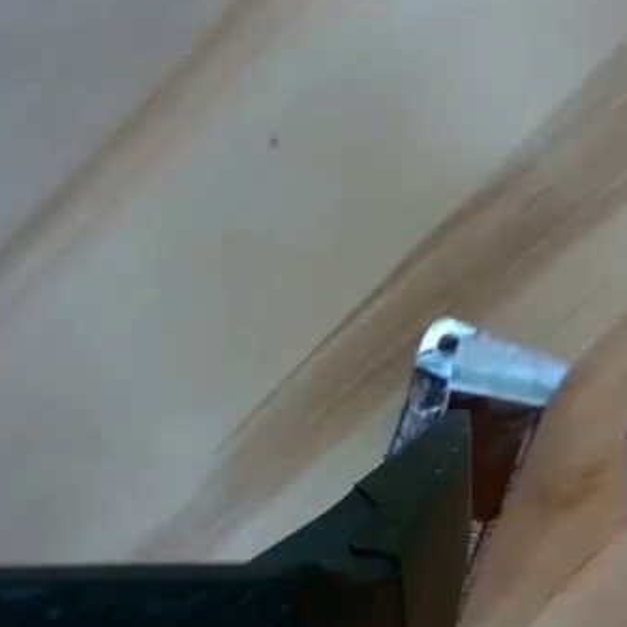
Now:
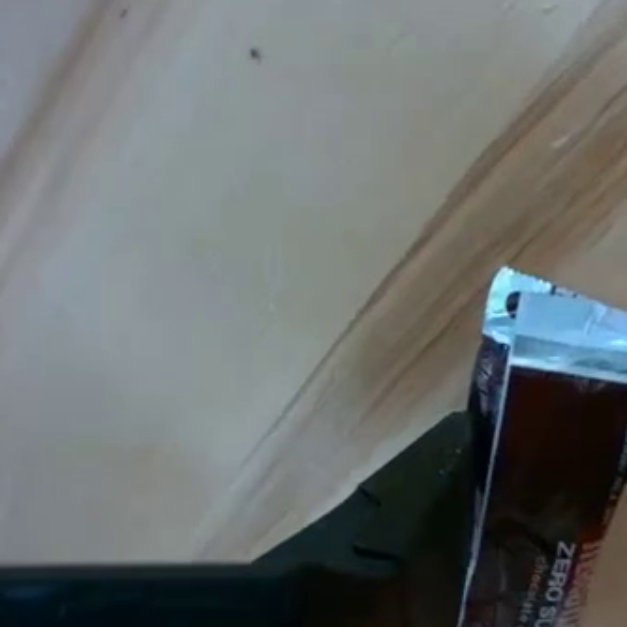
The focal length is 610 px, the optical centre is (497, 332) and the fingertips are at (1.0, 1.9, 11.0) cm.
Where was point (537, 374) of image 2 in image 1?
[470, 397]
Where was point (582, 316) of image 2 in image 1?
[495, 355]
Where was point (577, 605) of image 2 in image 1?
[476, 580]
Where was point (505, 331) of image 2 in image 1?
[442, 365]
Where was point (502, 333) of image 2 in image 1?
[437, 367]
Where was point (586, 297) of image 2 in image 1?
[504, 340]
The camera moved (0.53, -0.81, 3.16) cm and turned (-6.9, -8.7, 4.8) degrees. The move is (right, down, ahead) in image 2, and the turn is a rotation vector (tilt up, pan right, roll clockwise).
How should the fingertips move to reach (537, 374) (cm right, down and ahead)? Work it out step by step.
Match in image 1: (470, 397)
Lens distortion: small
With the camera's turn undone = (470, 397) rotated by (6.9, 8.7, -4.8) degrees = (565, 322)
Disparity in y = 322 - 374 = -52 px
Pixels from centre = 322 - 332 = -10 px
Depth = (focal length * move down - pixels from centre * move ahead) / disparity = (610 * (-0.81) - (-10) * 3.16) / (-52) = (-494.1 - (-31.6)) / (-52) = -462.5 / (-52) = 8.9 cm
Right of the camera = (x - centre x) * depth / focal length = (537 - 497) * 8.9 / 610 = 0.6 cm
Down from the camera = (y - centre y) * depth / focal length = (374 - 332) * 8.9 / 610 = 0.6 cm
From the fingertips = (right, down, depth) - fingertips = (0.6, 0.6, 8.9) - (1.0, 1.9, 11.0) = (-0.4, -1.3, -2.1) cm
Would the fingertips close on that exact spot? no
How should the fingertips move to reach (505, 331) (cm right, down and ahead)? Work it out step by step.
Match in image 1: (442, 365)
Lens distortion: small
With the camera's turn undone = (442, 365) rotated by (6.9, 8.7, -4.8) degrees = (535, 292)
Disparity in y = 292 - 331 = -39 px
Pixels from centre = 292 - 332 = -40 px
Depth = (focal length * move down - pixels from centre * move ahead) / disparity = (610 * (-0.81) - (-40) * 3.16) / (-39) = (-494.1 - (-126.4)) / (-39) = -367.7 / (-39) = 9.4 cm
Right of the camera = (x - centre x) * depth / focal length = (505 - 497) * 9.4 / 610 = 0.1 cm
Down from the camera = (y - centre y) * depth / focal length = (331 - 332) * 9.4 / 610 = 0.0 cm
From the fingertips = (right, down, depth) - fingertips = (0.1, 0.0, 9.4) - (1.0, 1.9, 11.0) = (-0.9, -1.9, -1.6) cm
Would the fingertips close on that exact spot? no
